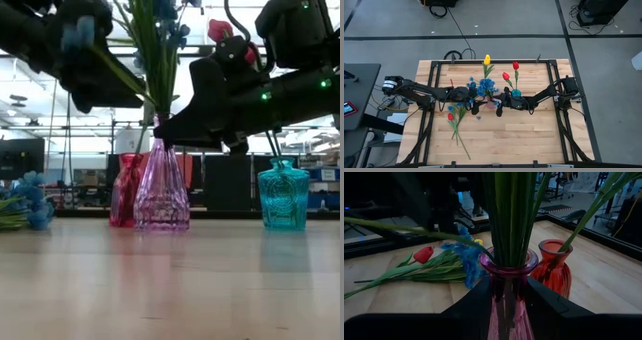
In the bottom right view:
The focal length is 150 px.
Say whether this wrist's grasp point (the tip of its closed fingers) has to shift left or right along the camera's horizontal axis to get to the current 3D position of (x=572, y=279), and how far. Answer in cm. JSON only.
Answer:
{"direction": "right", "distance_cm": 13.5}

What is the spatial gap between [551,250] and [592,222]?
3161mm

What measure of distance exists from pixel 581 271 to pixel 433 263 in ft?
1.014

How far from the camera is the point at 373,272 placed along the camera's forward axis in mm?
339

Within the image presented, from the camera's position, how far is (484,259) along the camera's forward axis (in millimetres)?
88

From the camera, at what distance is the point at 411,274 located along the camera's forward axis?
308 mm

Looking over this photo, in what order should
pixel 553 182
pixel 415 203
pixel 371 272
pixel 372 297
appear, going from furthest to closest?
pixel 553 182 → pixel 371 272 → pixel 372 297 → pixel 415 203

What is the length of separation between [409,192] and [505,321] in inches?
4.01

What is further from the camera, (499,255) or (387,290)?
(387,290)

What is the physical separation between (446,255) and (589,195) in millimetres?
5318

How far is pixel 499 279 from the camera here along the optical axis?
8.5cm

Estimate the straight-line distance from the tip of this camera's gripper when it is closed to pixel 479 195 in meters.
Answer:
0.074

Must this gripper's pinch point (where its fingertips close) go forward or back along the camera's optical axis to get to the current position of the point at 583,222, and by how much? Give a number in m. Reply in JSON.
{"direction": "forward", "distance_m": 0.047}

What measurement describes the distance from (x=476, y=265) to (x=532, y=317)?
0.196 meters

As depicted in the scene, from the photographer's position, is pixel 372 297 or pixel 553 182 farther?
pixel 553 182

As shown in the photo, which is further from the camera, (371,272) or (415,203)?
(371,272)

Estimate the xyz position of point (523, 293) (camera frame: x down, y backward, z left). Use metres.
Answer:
(0.023, -0.095, -0.019)

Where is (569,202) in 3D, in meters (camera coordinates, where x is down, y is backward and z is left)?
(-1.427, -3.929, -1.974)

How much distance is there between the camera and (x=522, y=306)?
98 millimetres

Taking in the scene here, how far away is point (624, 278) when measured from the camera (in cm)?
27.3

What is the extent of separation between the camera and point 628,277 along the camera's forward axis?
0.906 feet

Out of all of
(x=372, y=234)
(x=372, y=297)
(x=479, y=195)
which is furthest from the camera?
(x=372, y=234)

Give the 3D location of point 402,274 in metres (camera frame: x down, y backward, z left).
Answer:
(0.037, -0.312, 0.191)

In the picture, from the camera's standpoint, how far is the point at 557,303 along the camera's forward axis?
0.219 ft

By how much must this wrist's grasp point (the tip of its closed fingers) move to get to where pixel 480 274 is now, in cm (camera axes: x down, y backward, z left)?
(1.4, -17.3, 3.7)

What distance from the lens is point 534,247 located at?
39.4 cm

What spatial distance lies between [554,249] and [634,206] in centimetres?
220.5
